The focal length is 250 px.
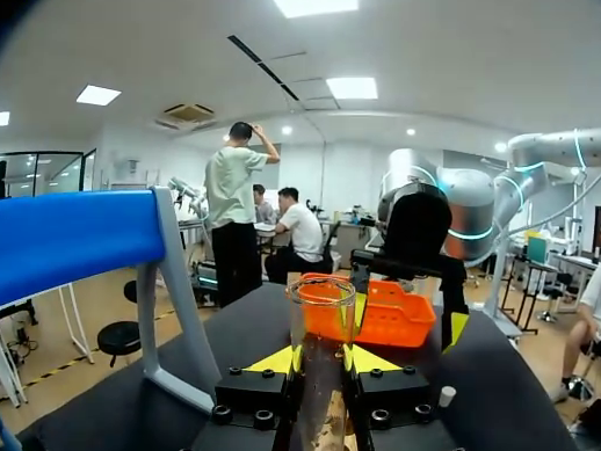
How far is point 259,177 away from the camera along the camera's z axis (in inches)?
235.73

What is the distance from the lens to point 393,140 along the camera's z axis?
4.712 m

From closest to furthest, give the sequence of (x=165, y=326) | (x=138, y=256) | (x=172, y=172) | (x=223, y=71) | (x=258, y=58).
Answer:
(x=138, y=256)
(x=165, y=326)
(x=258, y=58)
(x=223, y=71)
(x=172, y=172)

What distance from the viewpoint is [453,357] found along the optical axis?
346 mm

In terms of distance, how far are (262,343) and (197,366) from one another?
21.4 centimetres

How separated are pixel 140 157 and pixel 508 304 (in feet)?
21.480

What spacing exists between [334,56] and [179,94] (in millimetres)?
2198

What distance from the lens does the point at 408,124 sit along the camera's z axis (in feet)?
11.976

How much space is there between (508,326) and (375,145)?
4.380m

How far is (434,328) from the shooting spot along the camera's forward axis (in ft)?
1.530

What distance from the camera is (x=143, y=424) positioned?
177 millimetres

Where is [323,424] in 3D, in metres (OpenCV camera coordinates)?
(0.009, 0.091, 0.086)

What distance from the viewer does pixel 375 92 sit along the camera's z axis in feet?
9.234

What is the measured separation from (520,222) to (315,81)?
16.757 ft

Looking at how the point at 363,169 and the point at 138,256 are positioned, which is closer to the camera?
the point at 138,256

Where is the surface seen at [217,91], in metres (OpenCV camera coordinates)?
(-1.186, -1.920, 2.966)

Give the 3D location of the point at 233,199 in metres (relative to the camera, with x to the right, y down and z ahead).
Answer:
(-0.488, -0.193, 1.758)

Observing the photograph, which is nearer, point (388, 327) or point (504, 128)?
point (388, 327)

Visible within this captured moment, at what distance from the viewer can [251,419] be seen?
61mm

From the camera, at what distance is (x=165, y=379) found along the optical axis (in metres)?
0.261

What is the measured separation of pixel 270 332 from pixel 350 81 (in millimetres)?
3016

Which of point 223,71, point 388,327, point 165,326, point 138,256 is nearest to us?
point 138,256

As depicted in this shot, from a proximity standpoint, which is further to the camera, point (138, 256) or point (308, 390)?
point (138, 256)
